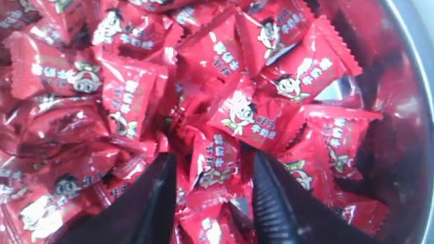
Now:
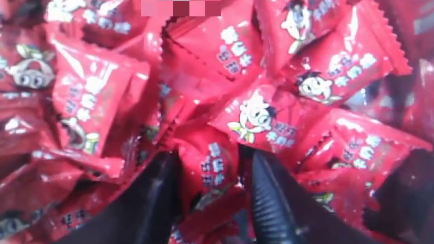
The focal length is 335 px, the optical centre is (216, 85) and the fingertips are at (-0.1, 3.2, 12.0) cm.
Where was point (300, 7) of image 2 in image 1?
[271, 24]
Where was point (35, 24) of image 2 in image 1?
[86, 46]
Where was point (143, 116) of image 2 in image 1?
[166, 107]
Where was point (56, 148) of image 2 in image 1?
[108, 134]
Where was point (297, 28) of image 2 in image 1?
[268, 40]
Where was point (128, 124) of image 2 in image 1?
[157, 113]
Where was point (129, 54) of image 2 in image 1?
[153, 62]
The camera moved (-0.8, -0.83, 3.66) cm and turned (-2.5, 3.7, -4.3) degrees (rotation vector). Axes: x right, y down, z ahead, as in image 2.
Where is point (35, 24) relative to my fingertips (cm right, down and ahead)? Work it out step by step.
In image 1: (86, 46)
Lens distortion: small
With the camera's turn undone = (86, 46) rotated by (2.5, -3.7, 4.3) degrees = (63, 19)
Shift in x = 63 - 35 = 28 px
Pixels from centre = 63 - 216 = -153 px
Depth = (focal length * move right - pixels from centre * move ahead) / shift = (335 * (-0.8) - (-153) * 3.66) / 28 = (-268 - (-559.98)) / 28 = 291.98 / 28 = 10.4 cm
Right of the camera = (x - centre x) * depth / focal length = (35 - 216) * 10.4 / 335 = -5.6 cm
Down from the camera = (y - centre y) * depth / focal length = (24 - 85) * 10.4 / 335 = -1.9 cm
From the fingertips = (right, down, depth) - fingertips = (-5.6, -1.9, 10.4) - (-0.1, 3.2, 12.0) = (-5.5, -5.1, -1.6) cm
Is that point where the fingertips would close? no
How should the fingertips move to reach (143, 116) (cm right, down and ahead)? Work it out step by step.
In image 1: (166, 107)
Lens distortion: small
With the camera's turn undone = (166, 107) rotated by (2.5, -3.7, 4.3) degrees = (143, 88)
Shift in y = 88 - 116 = -28 px
Pixels from centre = 88 - 85 = 3 px
Depth = (focal length * move down - pixels from centre * move ahead) / shift = (335 * (-0.83) - 3 * 3.66) / (-28) = (-278.05 - 10.98) / (-28) = -289.03 / (-28) = 10.3 cm
Right of the camera = (x - centre x) * depth / focal length = (143 - 216) * 10.3 / 335 = -2.2 cm
Down from the camera = (y - centre y) * depth / focal length = (116 - 85) * 10.3 / 335 = 1.0 cm
From the fingertips = (right, down, depth) - fingertips = (-2.2, 1.0, 10.3) - (-0.1, 3.2, 12.0) = (-2.1, -2.2, -1.7) cm
Is that point where the fingertips would close? no
